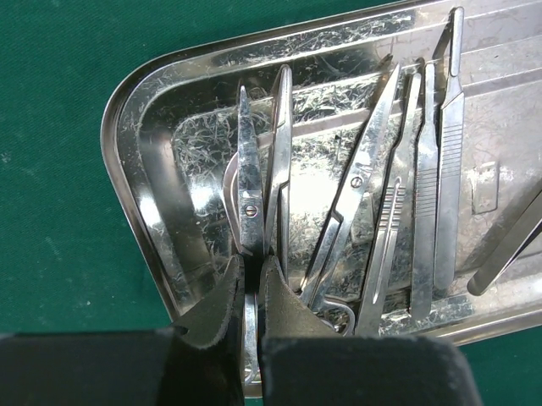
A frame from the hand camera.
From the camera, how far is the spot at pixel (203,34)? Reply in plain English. Maybe 11.6cm.
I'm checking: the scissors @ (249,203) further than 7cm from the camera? yes
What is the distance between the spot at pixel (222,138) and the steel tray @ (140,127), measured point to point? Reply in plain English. About 3.1cm, straight-line.
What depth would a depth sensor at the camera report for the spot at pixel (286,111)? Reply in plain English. Close to 12.4cm.
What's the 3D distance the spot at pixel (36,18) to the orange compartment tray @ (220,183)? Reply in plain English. There isn't an orange compartment tray in this view.
